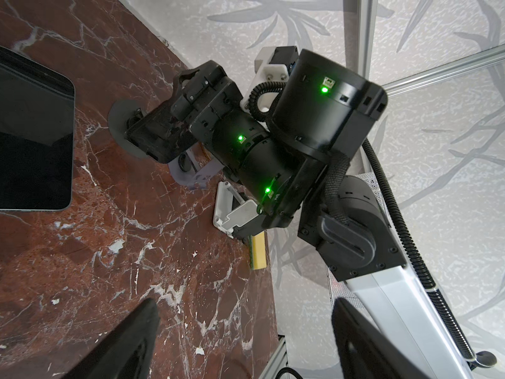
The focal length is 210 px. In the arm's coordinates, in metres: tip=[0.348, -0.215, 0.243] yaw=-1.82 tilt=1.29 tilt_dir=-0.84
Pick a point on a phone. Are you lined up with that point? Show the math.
Phone: at (23, 133)
Spot straight below the gripper: (7, 308)
Offset right in the picture ≈ -0.044 m, after correcting for the viewing angle (in raw pixels, the point is right of the landing spot)
Offset up in the picture ≈ 0.147 m
Picture right, in the arm's axes = (cos(yaw), sin(yaw)) = (cos(-1.82), sin(-1.82)) = (-0.247, -0.969)
Picture up, in the arm's axes = (-sin(yaw), cos(yaw)) = (0.969, -0.247)
Move = offset right · picture right + offset up · picture up = -0.044 · (-0.247, -0.969) + 0.147 · (0.969, -0.247) = (0.153, 0.006) m
New position = tip + move = (0.348, -0.215) + (0.153, 0.006) = (0.501, -0.209) m
Length of the move = √(0.153² + 0.006²) = 0.153 m
Lined up (within 0.02 m)? 0.153 ≥ 0.02, so no
